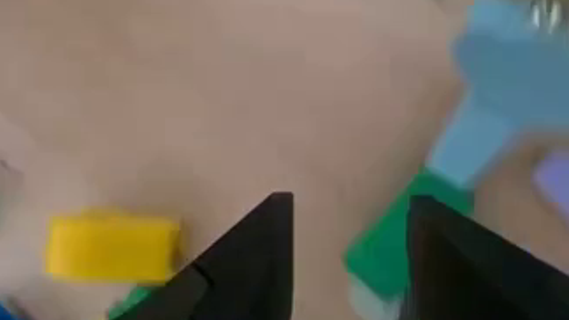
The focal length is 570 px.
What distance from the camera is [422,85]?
0.552 feet

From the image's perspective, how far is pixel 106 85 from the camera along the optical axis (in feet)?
0.614

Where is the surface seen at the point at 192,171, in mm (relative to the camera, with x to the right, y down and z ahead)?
(-29, 3, 184)

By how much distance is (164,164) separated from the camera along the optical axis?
0.608 ft

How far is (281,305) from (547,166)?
92 mm

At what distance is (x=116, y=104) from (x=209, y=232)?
0.052m

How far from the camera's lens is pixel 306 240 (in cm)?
17.8

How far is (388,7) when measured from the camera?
0.553 ft

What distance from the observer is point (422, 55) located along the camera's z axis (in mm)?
168

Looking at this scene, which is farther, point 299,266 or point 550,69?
point 299,266

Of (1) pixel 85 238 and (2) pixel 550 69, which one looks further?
(1) pixel 85 238

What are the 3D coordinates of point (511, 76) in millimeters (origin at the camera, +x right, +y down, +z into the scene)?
(51, -19, 124)

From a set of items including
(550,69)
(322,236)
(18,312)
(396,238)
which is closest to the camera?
(550,69)

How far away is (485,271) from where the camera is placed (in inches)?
2.86

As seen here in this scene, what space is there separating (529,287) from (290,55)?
12.0 centimetres

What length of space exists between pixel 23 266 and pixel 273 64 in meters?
0.109

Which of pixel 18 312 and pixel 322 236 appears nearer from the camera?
pixel 322 236

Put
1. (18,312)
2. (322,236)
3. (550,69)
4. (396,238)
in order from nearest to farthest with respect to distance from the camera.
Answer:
(550,69)
(396,238)
(322,236)
(18,312)

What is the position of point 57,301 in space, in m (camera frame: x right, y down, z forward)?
(-0.076, 0.047, 0.196)

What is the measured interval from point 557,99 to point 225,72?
0.098 m

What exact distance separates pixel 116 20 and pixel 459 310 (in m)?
0.147

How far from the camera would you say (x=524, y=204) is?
165 millimetres

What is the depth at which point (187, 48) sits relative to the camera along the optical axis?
0.181 metres
